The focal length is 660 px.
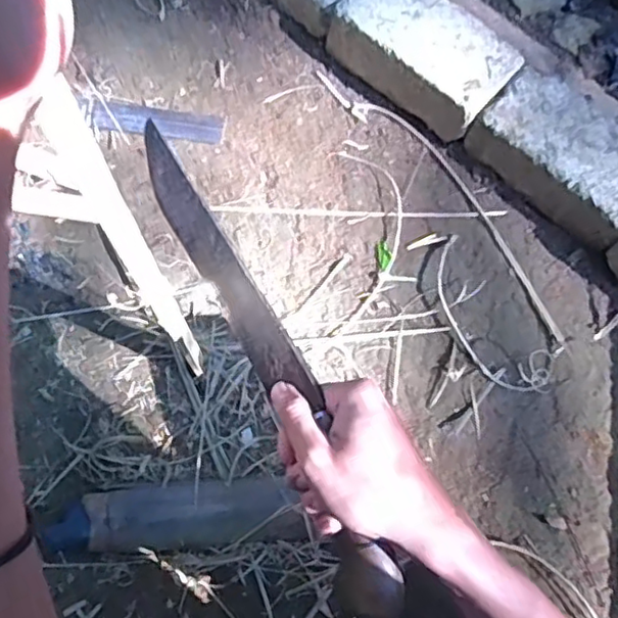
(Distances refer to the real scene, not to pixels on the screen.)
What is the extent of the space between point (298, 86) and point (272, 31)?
83 mm

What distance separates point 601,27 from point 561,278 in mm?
310

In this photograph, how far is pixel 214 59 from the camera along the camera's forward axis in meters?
0.87

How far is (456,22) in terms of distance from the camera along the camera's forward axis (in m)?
0.83

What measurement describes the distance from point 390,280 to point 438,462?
0.21 metres

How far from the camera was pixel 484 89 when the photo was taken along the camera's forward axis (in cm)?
80.5

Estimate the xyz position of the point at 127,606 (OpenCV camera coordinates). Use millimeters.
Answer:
(-180, 295, 609)

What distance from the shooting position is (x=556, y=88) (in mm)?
823

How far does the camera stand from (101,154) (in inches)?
31.49

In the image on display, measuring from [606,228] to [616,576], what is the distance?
0.38 metres

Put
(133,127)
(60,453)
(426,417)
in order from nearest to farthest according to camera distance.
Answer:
1. (60,453)
2. (426,417)
3. (133,127)

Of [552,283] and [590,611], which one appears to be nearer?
[590,611]

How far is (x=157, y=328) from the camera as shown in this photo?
0.72 m

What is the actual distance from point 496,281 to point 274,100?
1.151ft

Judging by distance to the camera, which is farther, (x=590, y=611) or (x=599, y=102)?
(x=599, y=102)

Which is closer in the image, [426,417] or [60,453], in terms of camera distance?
[60,453]

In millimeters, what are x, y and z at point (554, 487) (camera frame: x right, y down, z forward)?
(260, 196, 717)

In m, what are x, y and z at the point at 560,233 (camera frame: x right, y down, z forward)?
(0.291, -0.083, 0.827)

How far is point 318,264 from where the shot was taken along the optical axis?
786mm

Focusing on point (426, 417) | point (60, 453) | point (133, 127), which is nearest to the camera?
point (60, 453)

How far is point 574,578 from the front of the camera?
2.251ft

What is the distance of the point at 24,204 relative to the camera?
756 millimetres

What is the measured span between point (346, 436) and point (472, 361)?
43.2 centimetres
